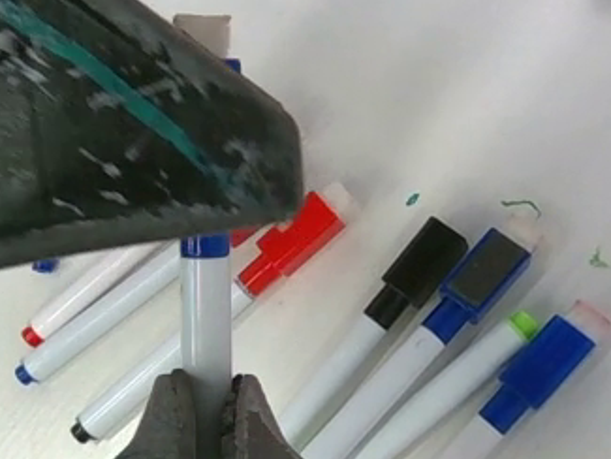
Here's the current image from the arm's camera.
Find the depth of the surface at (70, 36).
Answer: From the lens, the surface at (70, 36) is about 0.09m away.
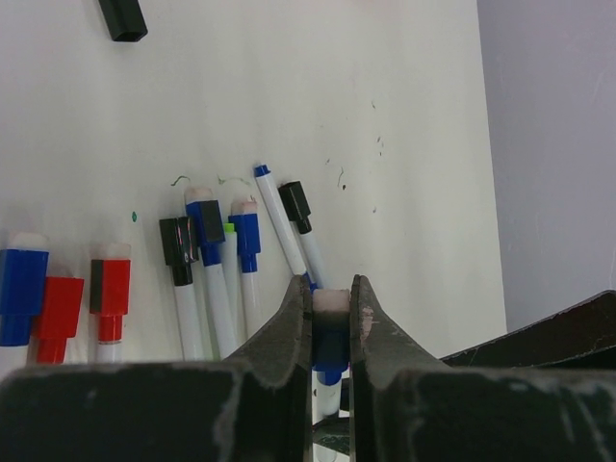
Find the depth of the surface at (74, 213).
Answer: From the lens, the surface at (74, 213) is about 0.18m away.
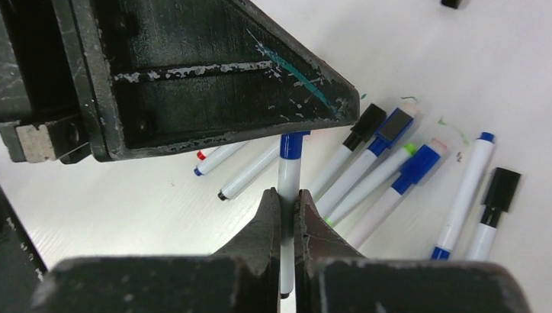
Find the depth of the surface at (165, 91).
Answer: From the lens, the surface at (165, 91) is about 0.10m away.
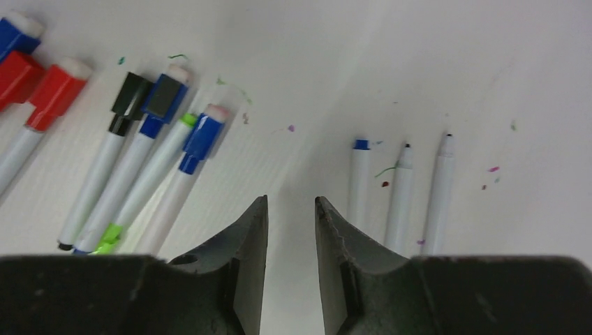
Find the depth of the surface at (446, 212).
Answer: From the lens, the surface at (446, 212) is about 0.18m away.
